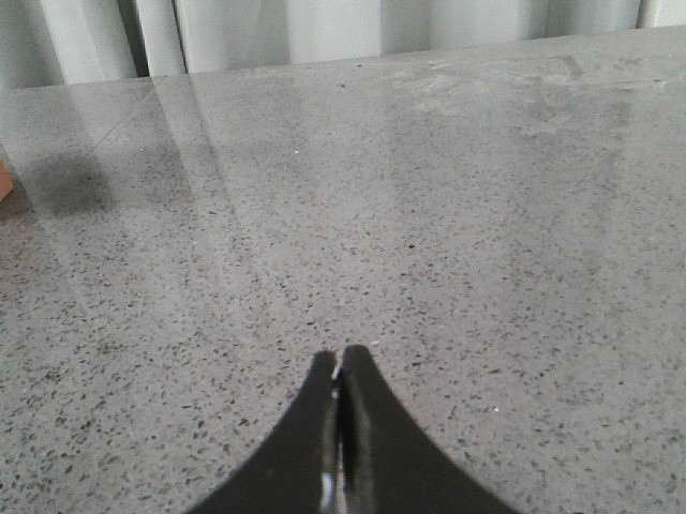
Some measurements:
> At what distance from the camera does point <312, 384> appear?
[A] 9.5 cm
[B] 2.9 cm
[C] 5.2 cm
A
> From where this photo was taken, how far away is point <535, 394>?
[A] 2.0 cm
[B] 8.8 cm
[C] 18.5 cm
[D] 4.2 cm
C
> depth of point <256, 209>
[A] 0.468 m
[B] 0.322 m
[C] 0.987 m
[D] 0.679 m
B
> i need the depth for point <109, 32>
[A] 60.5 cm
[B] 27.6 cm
A
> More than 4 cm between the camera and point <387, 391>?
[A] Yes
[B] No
A
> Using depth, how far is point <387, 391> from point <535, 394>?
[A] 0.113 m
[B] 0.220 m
A
